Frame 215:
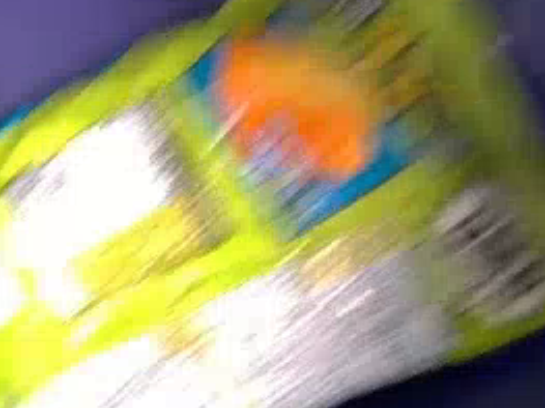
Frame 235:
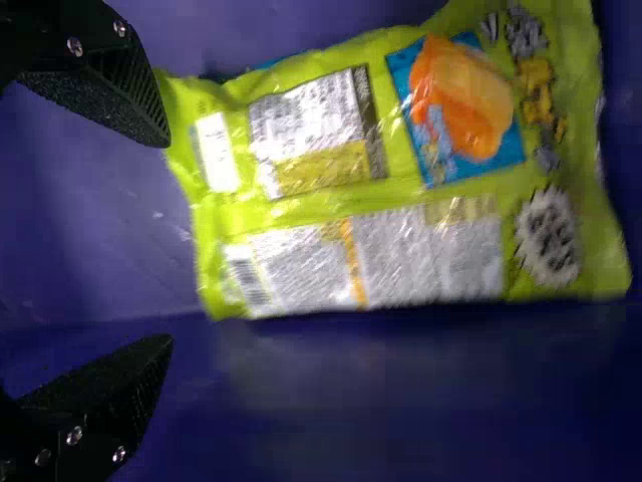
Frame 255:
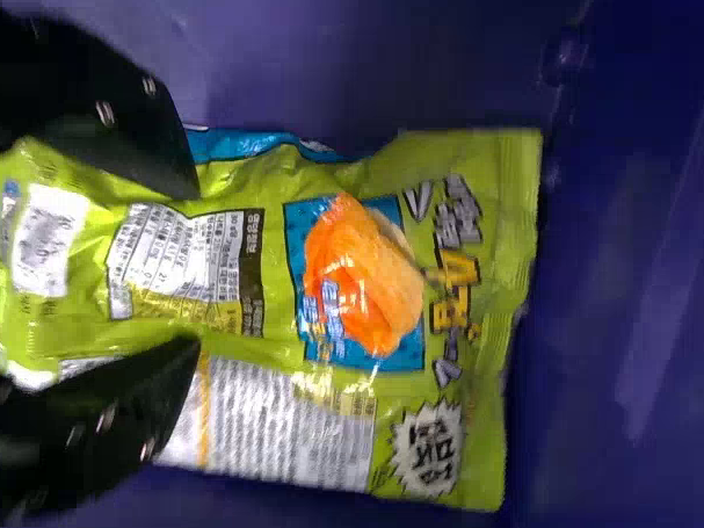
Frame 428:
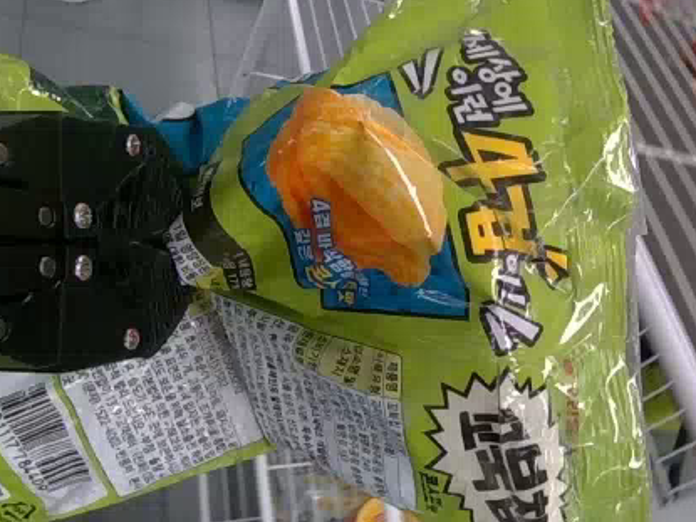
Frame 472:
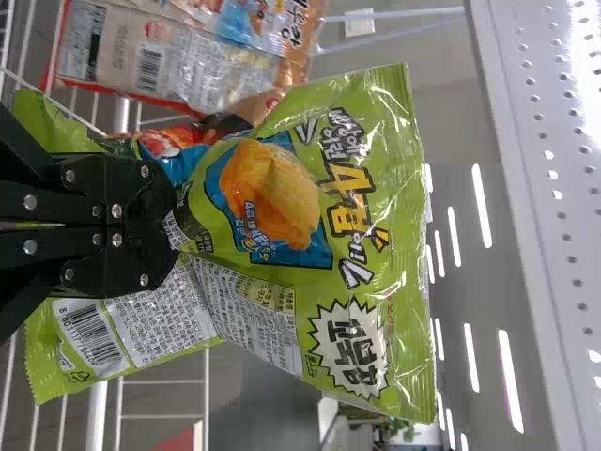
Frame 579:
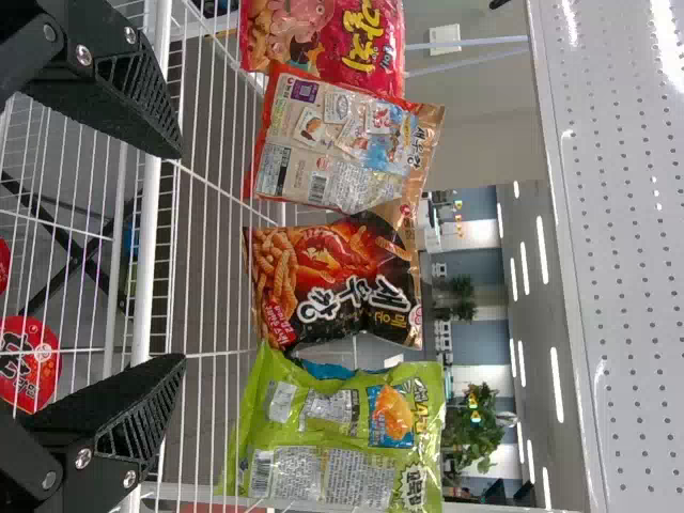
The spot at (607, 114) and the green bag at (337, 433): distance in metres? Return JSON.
{"value_m": 0.480}
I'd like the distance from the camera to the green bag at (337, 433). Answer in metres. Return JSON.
{"value_m": 0.448}
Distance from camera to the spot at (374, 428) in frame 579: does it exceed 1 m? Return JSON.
{"value": false}
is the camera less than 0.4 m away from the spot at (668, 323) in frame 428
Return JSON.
{"value": true}
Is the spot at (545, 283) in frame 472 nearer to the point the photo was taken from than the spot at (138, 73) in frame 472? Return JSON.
{"value": true}
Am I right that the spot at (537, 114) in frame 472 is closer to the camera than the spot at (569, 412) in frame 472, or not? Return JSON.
{"value": false}
